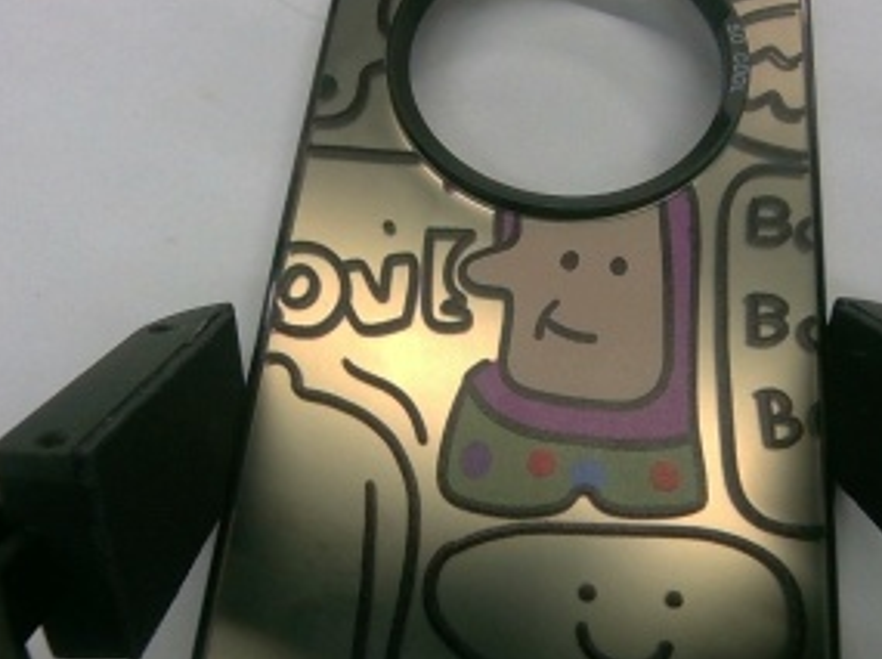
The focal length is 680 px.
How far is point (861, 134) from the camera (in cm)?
11.5
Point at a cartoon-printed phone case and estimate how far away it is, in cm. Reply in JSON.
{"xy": [524, 542], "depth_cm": 7.6}
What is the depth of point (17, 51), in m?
0.123
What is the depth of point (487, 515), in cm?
7.7
